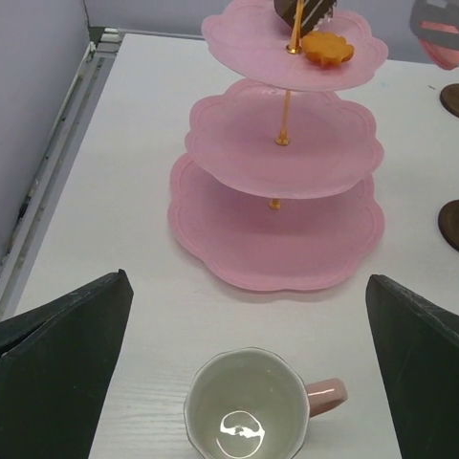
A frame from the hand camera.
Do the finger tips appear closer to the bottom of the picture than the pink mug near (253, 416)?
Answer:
No.
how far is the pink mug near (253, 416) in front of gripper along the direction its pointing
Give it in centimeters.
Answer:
2.1 cm or so.
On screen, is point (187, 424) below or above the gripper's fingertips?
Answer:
In the camera image, point (187, 424) is below the gripper's fingertips.
